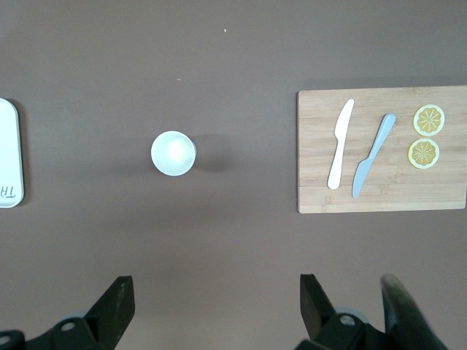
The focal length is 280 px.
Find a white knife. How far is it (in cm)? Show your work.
Pixel: (344, 117)
Edges: (331, 189), (347, 101)
Span in pixels = √((347 − 331)² + (189 − 101)²) = 89 px
True span ≈ 16.9 cm
Depth = focal length × true span / span in pixels = 280 × 16.9 / 89 = 53.2 cm
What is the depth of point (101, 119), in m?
0.558
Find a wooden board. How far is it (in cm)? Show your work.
Pixel: (395, 186)
Edges: (381, 88), (384, 210)
Span in pixels = √((384 − 381)² + (210 − 88)²) = 122 px
True span ≈ 23.7 cm
Depth = focal length × true span / span in pixels = 280 × 23.7 / 122 = 54.4 cm
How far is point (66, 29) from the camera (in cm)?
53.8
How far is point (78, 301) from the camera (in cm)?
60.7
